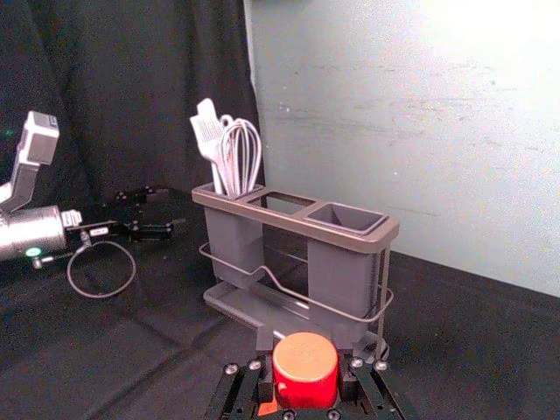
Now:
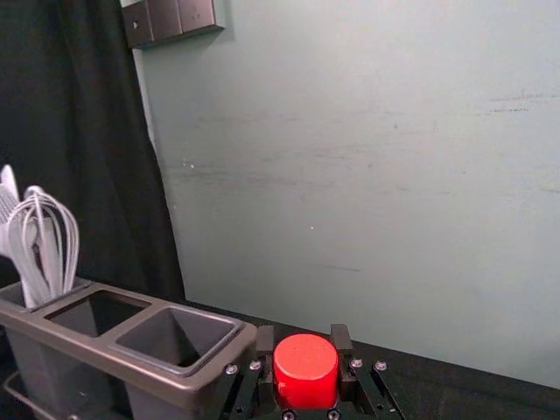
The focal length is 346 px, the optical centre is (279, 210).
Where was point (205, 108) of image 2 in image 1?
[306, 56]
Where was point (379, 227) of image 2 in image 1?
[460, 176]
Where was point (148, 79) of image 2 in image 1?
[254, 26]
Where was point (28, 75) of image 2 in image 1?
[162, 23]
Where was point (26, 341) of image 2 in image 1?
[225, 221]
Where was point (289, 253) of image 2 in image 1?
[370, 194]
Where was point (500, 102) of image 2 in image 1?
out of view
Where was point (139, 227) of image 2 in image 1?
hidden
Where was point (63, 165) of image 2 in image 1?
[182, 103]
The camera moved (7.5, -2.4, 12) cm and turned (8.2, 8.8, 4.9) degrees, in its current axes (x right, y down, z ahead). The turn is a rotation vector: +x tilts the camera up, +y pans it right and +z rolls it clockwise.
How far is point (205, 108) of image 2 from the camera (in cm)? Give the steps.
Same point in image 1: (306, 56)
Lens distortion: small
Corrected for the turn = (306, 56) rotated by (-8.2, -8.8, -4.9) degrees = (242, 112)
Parallax in x = 242 − 205 = 37 px
Pixels from centre = 242 − 279 = -37 px
Depth = (focal length × move right − pixels from centre × move ahead) / parallax = (346 × 7.5 − (-37) × 12) / 37 = (2595 − (-444)) / 37 = 3039 / 37 = 82.1 cm
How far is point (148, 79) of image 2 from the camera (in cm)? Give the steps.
Same point in image 1: (254, 26)
Lens distortion: small
Corrected for the turn = (254, 26) rotated by (-8.2, -8.8, -4.9) degrees = (190, 87)
Parallax in x = 190 − 148 = 42 px
Pixels from centre = 190 − 279 = -89 px
Depth = (focal length × move right − pixels from centre × move ahead) / parallax = (346 × 7.5 − (-89) × 12) / 42 = (2595 − (-1068)) / 42 = 3663 / 42 = 87.2 cm
